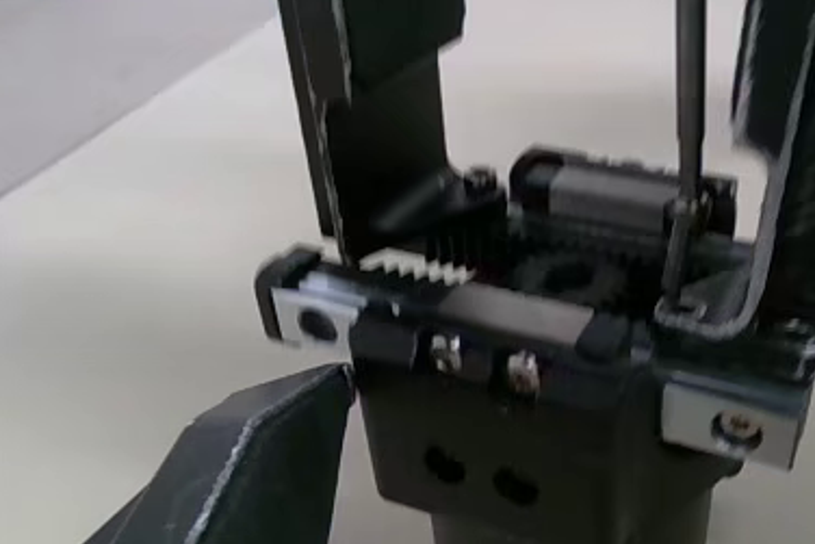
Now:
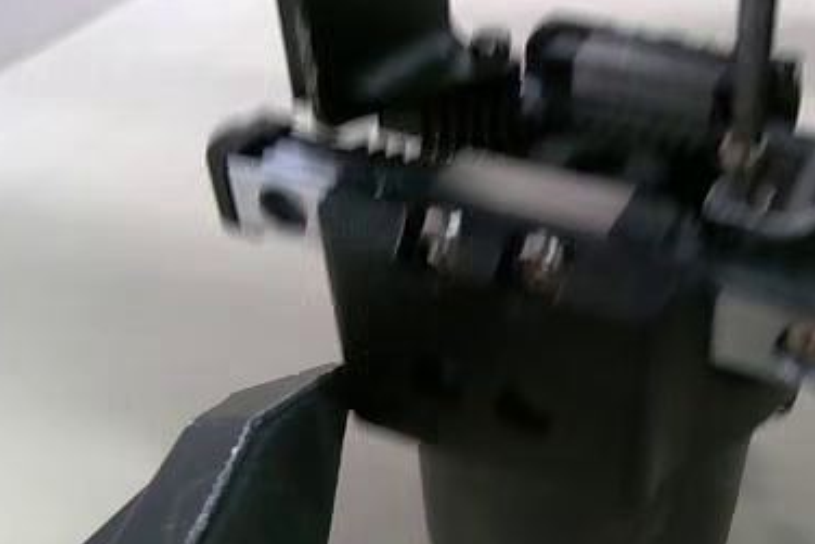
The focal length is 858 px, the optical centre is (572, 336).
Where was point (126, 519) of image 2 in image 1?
on the gripper
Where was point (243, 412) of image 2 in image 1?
on the gripper
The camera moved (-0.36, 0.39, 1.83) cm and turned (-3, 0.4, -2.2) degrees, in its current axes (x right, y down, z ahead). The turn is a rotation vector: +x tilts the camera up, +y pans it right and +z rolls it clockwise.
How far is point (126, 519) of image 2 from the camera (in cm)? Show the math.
Match in image 1: it moves with the camera, so can't triangulate
Depth ~ 6.5 cm
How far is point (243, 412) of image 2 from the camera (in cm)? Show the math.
Match in image 1: it moves with the camera, so can't triangulate
Depth ~ 8.0 cm
